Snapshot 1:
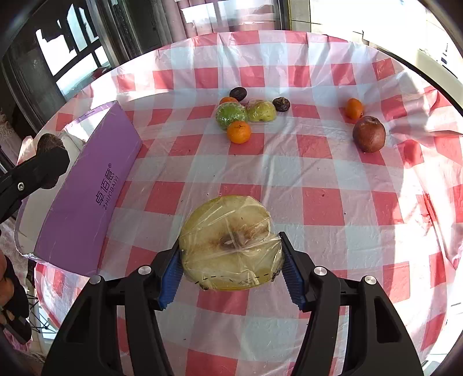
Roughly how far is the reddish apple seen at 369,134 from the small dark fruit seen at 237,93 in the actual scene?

~28.2 centimeters

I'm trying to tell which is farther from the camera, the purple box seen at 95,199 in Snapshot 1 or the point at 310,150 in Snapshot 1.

The point at 310,150 in Snapshot 1

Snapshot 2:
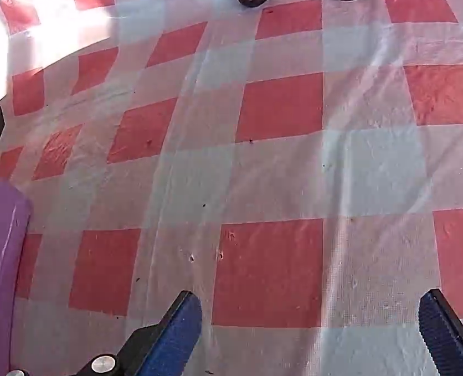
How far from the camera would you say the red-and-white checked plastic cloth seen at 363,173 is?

~17.3 centimeters

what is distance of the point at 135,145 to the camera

~25.7 centimeters

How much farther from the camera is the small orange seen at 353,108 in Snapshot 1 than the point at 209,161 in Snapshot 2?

5.5 centimeters

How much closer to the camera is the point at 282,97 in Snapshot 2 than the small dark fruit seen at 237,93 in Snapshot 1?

13.1 centimeters

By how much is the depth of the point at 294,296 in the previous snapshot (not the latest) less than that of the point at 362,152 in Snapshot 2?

10.5 centimeters

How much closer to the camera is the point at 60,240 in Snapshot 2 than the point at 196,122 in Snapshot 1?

10.9 centimeters

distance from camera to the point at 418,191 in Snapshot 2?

~15.6 centimeters

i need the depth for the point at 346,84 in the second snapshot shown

~20.9 centimeters

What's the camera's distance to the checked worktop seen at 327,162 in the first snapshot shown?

~24.7 centimeters

